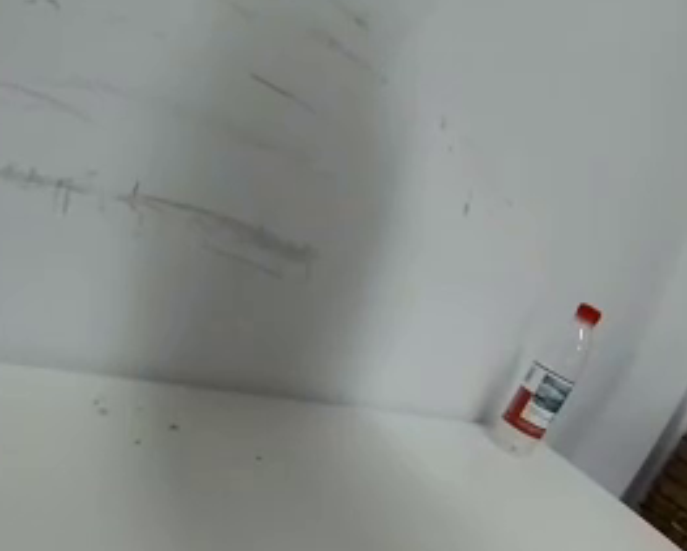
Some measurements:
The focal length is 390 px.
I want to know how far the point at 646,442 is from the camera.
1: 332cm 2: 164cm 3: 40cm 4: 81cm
4
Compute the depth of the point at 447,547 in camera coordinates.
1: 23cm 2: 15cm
1
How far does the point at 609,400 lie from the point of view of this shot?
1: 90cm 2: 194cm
1
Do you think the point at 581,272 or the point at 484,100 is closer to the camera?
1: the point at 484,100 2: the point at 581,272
1
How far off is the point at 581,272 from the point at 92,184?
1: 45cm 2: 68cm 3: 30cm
2
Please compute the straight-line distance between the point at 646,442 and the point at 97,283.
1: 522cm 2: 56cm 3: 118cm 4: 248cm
3
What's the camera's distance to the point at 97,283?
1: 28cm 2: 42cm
1
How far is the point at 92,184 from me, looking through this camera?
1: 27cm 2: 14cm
1
